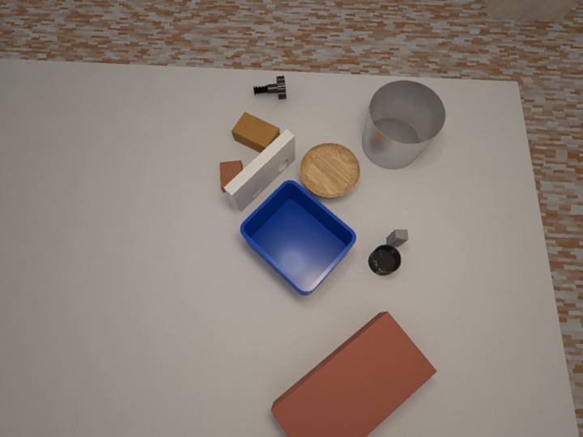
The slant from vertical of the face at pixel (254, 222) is 0 deg.
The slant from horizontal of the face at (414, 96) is 87 deg.
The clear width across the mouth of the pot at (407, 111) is 14 cm.
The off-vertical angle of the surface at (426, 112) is 3 deg.
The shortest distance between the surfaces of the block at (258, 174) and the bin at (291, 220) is 5 cm.
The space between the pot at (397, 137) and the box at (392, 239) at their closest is 14 cm.
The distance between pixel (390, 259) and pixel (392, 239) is 5 cm.
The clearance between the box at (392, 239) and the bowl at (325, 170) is 11 cm.
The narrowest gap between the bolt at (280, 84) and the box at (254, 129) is 6 cm.
